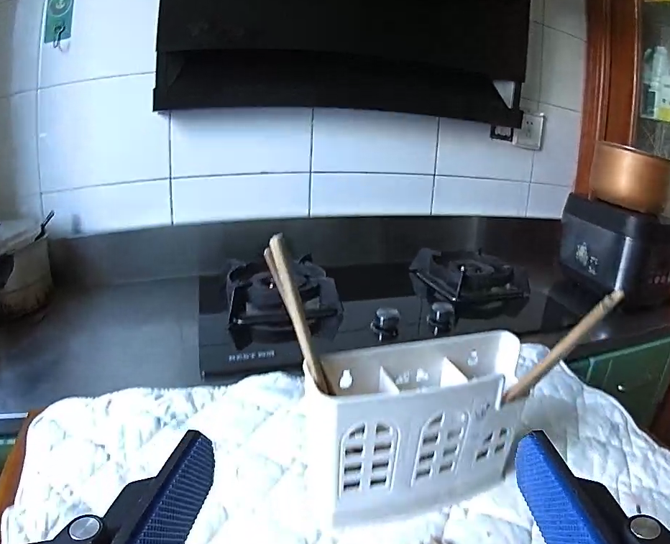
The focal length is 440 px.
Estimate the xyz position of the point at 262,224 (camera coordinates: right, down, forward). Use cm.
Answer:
(-16.8, -11.2, 102.1)

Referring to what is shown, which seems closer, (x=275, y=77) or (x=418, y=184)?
(x=275, y=77)

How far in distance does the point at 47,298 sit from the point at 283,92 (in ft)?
2.21

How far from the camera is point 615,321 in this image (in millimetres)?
821

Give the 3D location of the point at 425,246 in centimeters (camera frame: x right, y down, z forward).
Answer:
(23.5, -7.0, 114.4)

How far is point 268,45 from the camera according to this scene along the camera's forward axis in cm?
83.0

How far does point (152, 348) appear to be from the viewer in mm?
672

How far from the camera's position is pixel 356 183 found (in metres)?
1.08

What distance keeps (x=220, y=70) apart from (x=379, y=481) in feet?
2.77

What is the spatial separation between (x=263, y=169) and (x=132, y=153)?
30.9cm

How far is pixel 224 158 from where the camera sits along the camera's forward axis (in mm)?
972

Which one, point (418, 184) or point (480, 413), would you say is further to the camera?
point (418, 184)

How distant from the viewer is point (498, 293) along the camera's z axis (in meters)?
0.89

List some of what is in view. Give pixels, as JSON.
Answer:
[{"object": "stove", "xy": [374, 305]}]

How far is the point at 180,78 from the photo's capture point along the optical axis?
0.83 m

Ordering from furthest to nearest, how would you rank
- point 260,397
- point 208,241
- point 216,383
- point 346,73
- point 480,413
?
point 208,241 → point 346,73 → point 216,383 → point 260,397 → point 480,413

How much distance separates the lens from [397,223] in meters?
1.11

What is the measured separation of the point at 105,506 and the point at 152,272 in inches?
27.84
